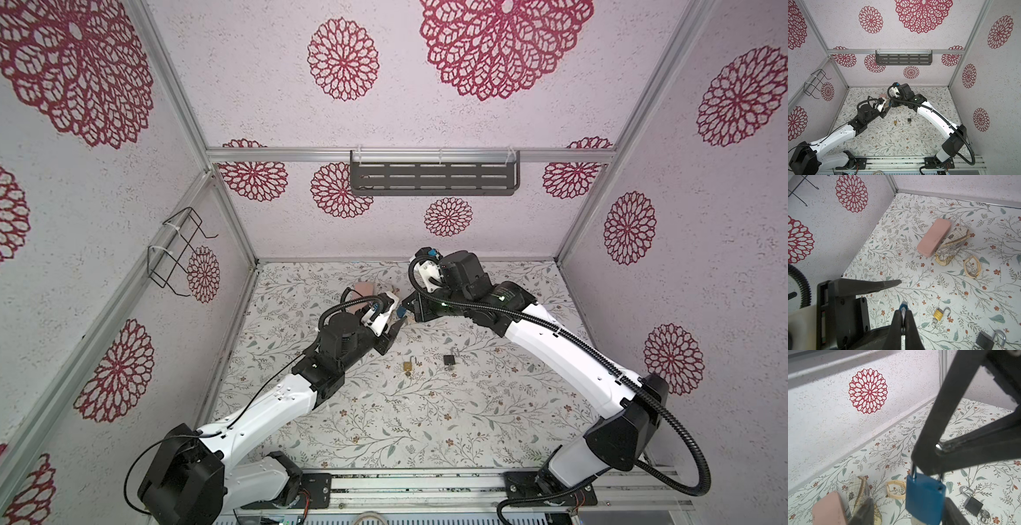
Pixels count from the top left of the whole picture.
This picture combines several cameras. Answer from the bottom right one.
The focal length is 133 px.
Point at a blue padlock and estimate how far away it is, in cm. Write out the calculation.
Location: (924, 503)
Edge pixels: (905, 496), (943, 502)
Size in the image = sqrt((943 - 905)**2 + (502 - 496)**2) = 38 px
Actual size ~ 2.4 cm
Depth = focal length * actual size / size in the image = 133 * 2.4 / 38 = 8.4 cm
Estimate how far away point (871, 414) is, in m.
0.593
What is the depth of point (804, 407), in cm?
42.9
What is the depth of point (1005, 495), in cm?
32.7
